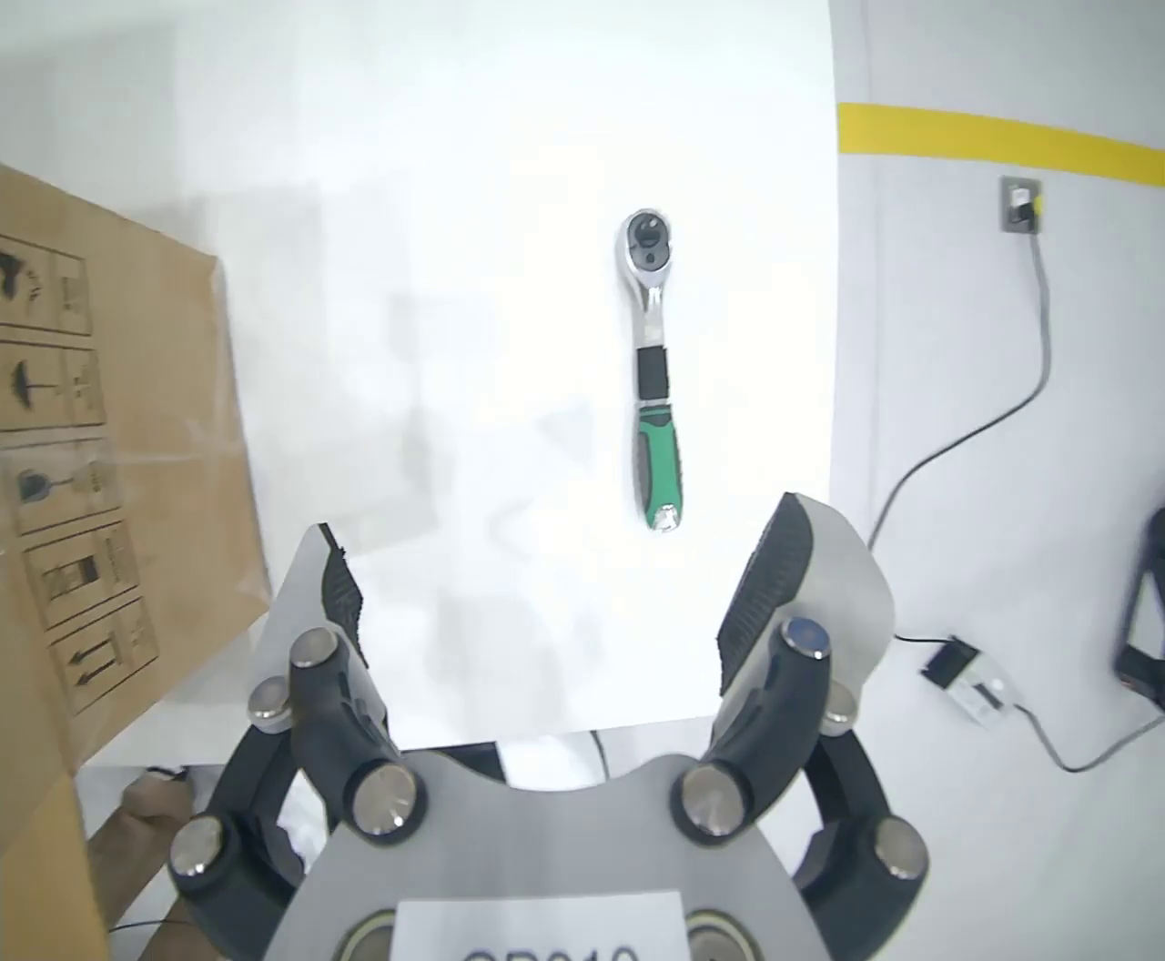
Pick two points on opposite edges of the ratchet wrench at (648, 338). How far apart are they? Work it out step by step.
Actual size ≈ 20.2 cm
Endpoints: (642, 209), (657, 530)
Size in pixels = sqrt((657 - 642)^2 + (530 - 209)^2) = 321 px
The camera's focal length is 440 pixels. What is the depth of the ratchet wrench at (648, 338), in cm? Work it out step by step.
Depth = focal length * actual size / size in pixels = 440 * 20.2 / 321 = 27.7 cm
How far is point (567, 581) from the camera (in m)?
0.326
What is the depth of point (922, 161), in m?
0.925
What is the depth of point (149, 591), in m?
0.205
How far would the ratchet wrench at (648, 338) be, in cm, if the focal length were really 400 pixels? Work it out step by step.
Depth = focal length * actual size / size in pixels = 400 * 20.2 / 321 = 25.2 cm
